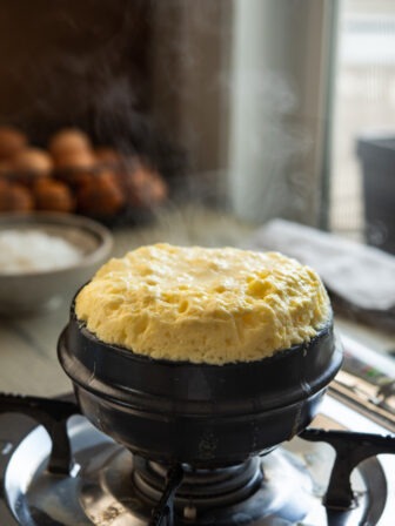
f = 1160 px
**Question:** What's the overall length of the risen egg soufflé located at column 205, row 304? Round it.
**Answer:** Somewhere around 0.14 m.

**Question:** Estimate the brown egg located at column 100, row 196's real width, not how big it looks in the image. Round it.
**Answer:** Maybe 0.04 m.

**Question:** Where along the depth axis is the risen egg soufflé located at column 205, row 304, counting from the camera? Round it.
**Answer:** Approximately 0.61 m.

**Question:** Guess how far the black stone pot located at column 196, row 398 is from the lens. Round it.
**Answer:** About 0.60 m.

